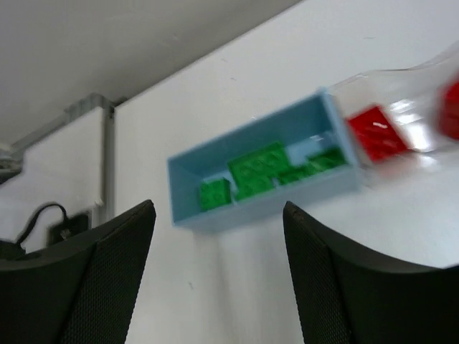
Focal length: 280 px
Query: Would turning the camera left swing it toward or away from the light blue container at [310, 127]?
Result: away from
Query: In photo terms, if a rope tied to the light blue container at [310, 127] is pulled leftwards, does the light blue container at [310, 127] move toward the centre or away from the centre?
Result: toward the centre
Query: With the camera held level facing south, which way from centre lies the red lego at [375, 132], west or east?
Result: west
